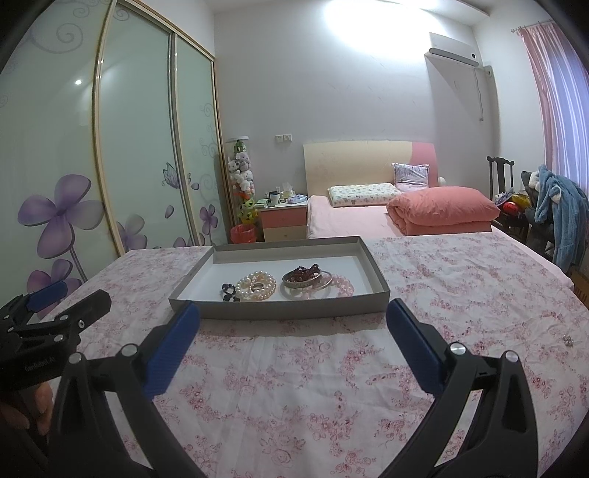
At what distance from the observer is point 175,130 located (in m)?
1.40

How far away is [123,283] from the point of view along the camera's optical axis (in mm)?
420

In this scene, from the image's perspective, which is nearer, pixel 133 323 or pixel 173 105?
pixel 133 323

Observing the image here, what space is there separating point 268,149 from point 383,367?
235.5cm

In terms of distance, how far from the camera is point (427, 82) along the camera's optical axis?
5.872 feet

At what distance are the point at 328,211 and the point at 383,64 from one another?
184.9 centimetres

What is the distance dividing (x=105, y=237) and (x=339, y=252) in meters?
1.03

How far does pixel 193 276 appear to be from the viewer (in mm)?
393

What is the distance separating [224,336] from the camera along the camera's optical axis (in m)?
0.28

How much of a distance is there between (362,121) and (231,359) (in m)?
2.43

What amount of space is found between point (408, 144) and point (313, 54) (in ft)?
4.64

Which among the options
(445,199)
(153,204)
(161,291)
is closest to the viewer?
(161,291)

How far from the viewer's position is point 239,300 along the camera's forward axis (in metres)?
0.34

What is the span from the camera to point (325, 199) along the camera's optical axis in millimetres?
2168

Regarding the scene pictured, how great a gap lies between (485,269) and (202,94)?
2.43m

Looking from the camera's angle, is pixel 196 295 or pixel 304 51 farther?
pixel 304 51

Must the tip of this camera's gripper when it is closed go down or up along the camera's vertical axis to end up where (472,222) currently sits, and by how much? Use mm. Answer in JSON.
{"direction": "up", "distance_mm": 145}

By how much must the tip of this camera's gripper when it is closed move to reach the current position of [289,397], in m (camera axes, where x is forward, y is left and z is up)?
(0.056, 0.005, -0.120)

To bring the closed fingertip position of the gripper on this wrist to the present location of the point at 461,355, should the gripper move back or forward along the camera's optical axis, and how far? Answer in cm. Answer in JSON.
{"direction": "back", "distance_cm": 7.3}

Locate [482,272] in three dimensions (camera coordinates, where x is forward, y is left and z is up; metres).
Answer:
(0.318, -0.361, -0.063)

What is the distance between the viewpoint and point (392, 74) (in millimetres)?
1822

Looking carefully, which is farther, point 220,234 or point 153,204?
point 220,234

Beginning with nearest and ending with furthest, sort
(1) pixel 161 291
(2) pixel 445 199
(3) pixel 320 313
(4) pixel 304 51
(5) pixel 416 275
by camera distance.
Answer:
(3) pixel 320 313 < (5) pixel 416 275 < (1) pixel 161 291 < (2) pixel 445 199 < (4) pixel 304 51

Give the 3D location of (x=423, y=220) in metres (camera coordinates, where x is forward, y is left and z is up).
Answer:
(1.122, -0.732, 0.112)

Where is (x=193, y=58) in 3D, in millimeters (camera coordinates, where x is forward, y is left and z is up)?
(1469, 947, 1729)

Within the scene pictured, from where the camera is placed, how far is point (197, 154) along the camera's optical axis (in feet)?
5.78

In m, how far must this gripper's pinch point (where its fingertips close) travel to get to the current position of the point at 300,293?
0.23
